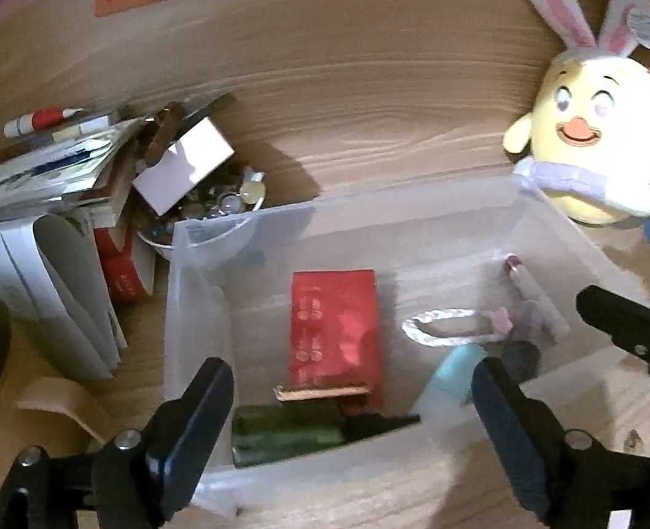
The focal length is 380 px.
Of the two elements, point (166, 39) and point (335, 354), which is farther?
point (166, 39)

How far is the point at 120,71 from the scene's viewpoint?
24.5cm

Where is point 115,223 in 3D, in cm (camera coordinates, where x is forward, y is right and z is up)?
(22.3, -14.0, 2.7)

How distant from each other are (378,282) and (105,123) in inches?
9.38

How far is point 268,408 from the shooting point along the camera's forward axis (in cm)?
17.4

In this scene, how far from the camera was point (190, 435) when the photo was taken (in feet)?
0.257

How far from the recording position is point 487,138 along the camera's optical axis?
382 mm

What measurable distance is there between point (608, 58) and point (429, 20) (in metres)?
0.177

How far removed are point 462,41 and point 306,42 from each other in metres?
0.151

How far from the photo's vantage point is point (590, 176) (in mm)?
258

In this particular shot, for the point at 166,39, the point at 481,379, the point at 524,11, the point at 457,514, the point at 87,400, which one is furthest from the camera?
the point at 524,11

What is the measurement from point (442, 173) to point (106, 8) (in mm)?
372

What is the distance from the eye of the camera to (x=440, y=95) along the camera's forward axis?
33.6 cm

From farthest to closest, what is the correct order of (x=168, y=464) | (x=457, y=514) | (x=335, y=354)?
(x=335, y=354) > (x=457, y=514) > (x=168, y=464)

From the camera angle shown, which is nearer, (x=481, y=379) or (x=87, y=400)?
(x=481, y=379)

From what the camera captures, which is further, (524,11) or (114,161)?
(524,11)

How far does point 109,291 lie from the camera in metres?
0.254

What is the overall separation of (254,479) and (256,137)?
28.0 cm

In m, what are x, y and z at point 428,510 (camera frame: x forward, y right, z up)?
(0.165, 0.053, -0.132)

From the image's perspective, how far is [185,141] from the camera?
23.8 cm

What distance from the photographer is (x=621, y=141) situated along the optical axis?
0.242m

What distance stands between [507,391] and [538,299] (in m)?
0.197

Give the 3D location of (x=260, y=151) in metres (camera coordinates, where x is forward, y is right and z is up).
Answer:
(0.331, -0.060, 0.103)
